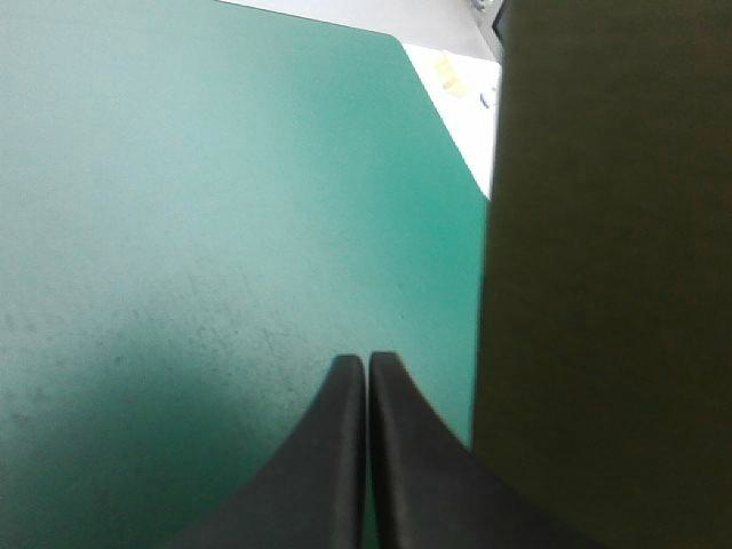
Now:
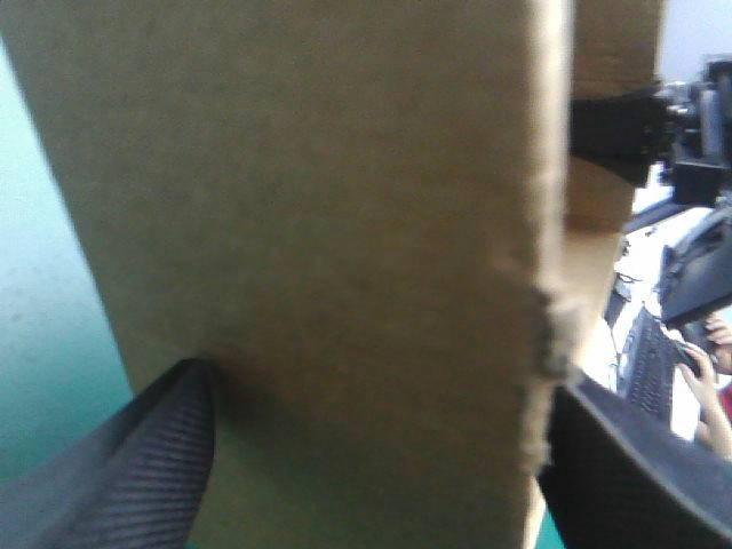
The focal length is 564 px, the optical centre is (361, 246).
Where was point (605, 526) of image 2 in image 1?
on the gripper
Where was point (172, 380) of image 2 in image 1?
on the gripper
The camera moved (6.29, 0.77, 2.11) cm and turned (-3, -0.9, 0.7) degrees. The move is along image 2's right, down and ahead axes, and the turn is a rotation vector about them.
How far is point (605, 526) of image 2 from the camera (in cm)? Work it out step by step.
Same point in image 1: it moves with the camera, so can't triangulate
Estimated depth: about 8.4 cm
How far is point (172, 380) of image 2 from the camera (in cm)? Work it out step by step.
Same point in image 1: it moves with the camera, so can't triangulate
Estimated depth: about 10.3 cm
